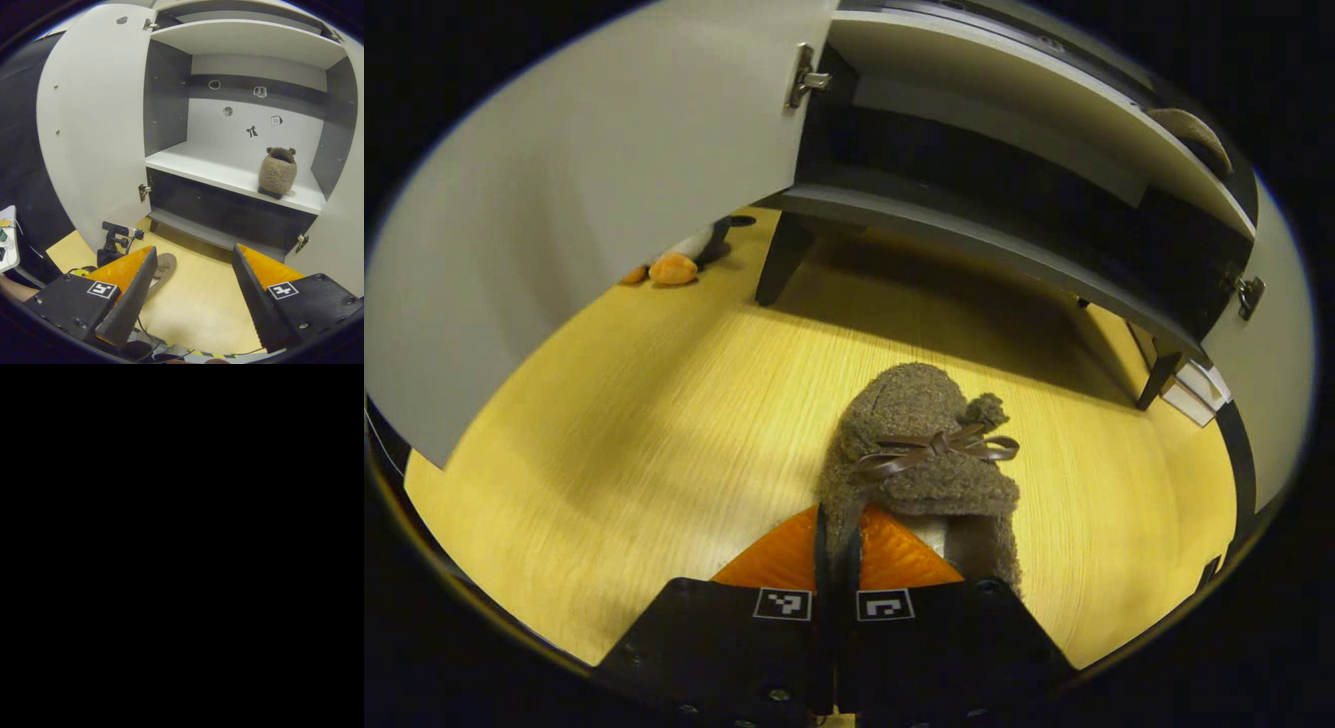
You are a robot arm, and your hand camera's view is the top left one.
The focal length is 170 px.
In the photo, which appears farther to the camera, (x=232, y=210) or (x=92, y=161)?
(x=232, y=210)

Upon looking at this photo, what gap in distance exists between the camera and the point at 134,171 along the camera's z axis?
1.390 ft

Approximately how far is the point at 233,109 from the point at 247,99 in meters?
0.073

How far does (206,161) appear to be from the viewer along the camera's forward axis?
463 millimetres

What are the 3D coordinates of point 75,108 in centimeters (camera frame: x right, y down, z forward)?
(-20.2, -15.5, 22.4)

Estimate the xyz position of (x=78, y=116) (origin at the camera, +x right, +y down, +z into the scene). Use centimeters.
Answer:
(-20.0, -14.1, 23.6)

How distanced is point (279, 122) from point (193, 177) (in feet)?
1.244

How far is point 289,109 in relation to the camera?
0.403 meters

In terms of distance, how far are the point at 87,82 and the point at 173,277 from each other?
602mm

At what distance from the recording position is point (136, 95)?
343mm

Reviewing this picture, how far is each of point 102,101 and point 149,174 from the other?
11.19 inches

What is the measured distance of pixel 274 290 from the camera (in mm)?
57

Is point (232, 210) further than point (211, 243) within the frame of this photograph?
Yes

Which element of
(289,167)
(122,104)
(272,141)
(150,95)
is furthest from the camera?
(272,141)

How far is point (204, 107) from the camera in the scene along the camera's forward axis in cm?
57.1

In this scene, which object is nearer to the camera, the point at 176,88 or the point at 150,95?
the point at 150,95

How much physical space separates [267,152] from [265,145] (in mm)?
164

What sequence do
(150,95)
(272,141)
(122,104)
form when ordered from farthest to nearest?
1. (272,141)
2. (150,95)
3. (122,104)

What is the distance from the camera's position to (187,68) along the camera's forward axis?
489 millimetres

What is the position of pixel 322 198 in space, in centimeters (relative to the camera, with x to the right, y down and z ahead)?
(33.6, 4.1, 27.9)

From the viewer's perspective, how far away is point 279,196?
11.14 inches

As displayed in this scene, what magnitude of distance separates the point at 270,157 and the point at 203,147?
1.132ft

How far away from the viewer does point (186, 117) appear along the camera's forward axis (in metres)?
0.612
